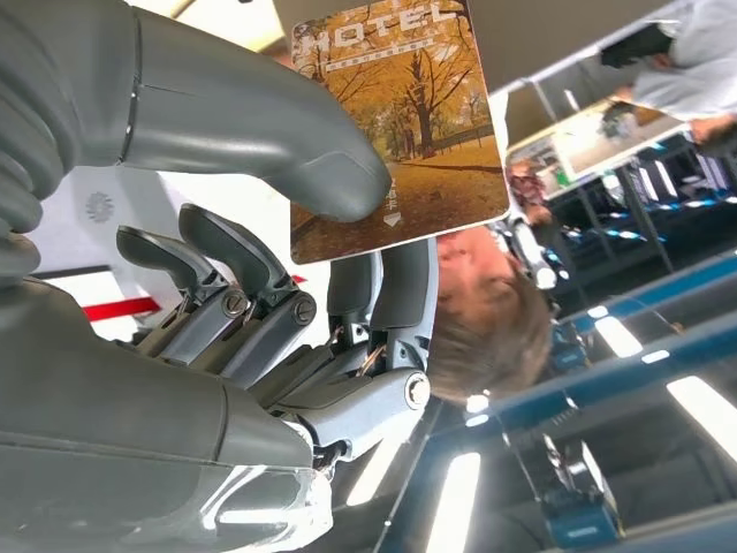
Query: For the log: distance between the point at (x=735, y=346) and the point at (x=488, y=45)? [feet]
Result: 14.3ft
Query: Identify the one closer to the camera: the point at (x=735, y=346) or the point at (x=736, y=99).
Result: the point at (x=736, y=99)
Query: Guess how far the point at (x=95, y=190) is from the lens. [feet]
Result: 4.9ft
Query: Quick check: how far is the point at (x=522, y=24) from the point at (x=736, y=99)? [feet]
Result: 7.4ft
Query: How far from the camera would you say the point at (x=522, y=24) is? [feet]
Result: 1.0ft
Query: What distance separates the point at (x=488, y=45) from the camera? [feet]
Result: 1.0ft
